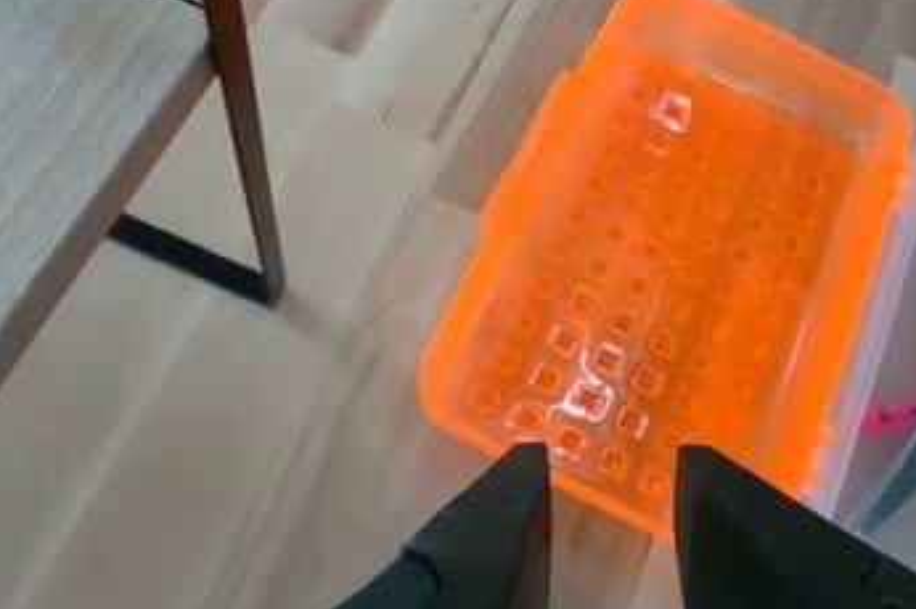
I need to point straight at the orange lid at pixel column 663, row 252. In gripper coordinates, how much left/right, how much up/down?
1.4 inches right and 1.2 inches down

